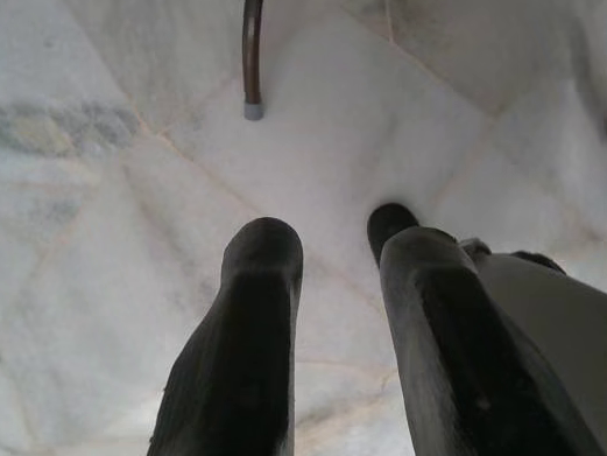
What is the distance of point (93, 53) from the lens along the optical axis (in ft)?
2.185

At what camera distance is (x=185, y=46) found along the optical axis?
0.644m

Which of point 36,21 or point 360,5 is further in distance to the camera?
point 36,21

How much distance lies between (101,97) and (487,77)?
0.521m

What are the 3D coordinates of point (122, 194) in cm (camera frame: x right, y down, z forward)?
(-25.4, -4.8, 66.8)

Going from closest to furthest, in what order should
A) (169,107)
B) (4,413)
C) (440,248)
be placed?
(440,248) < (169,107) < (4,413)

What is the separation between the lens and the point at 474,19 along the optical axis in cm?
59.2

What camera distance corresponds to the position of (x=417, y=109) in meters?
0.604

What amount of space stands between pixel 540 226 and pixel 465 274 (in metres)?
0.583

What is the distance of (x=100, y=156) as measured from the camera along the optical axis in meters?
0.671

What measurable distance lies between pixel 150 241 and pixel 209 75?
0.243 meters

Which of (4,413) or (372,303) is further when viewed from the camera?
(4,413)

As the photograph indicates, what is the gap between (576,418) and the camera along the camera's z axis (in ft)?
0.199

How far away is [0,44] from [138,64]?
0.718 feet

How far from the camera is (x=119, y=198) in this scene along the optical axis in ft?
2.195

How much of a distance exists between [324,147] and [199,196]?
0.598 feet

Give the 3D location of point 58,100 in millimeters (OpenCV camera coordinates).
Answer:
(-350, -182, 677)

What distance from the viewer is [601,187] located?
0.579 meters

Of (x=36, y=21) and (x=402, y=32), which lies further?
(x=36, y=21)

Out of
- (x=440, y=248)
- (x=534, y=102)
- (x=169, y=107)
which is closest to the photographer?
(x=440, y=248)

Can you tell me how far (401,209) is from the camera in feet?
1.979

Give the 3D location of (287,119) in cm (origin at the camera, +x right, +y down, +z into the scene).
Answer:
(-2.2, -14.3, 62.7)

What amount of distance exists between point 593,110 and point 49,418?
858 millimetres
